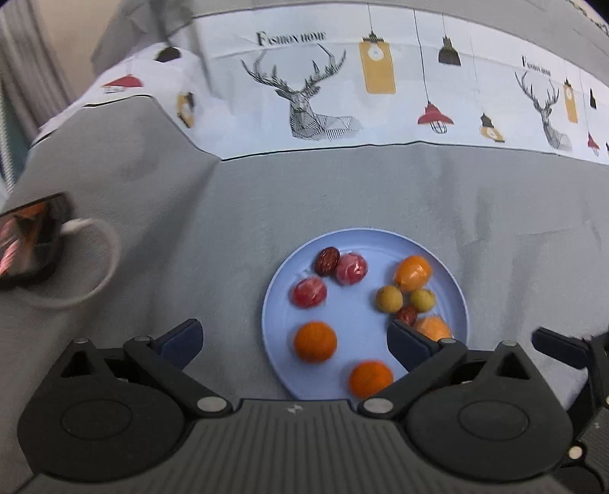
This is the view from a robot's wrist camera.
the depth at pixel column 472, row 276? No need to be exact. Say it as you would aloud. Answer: eleven inches
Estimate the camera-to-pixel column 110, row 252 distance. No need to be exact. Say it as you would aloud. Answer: seven inches
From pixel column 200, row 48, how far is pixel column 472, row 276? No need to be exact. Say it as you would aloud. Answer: twenty-three inches
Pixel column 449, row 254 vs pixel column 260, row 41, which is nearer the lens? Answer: pixel column 449, row 254
